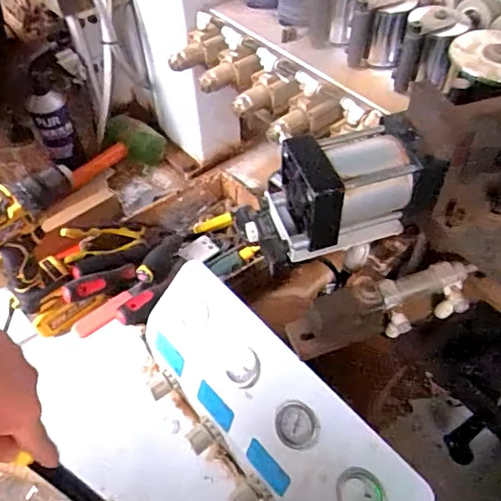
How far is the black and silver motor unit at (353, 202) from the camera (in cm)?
44.6
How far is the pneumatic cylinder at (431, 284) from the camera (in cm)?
44.8
